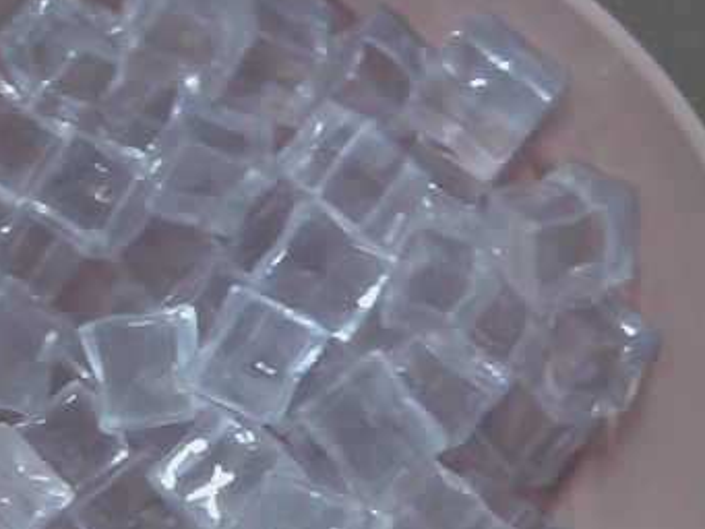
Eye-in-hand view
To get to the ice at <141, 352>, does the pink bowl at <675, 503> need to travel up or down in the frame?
up
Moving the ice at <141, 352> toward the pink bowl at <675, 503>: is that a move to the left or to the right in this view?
right
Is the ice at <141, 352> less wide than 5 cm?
yes
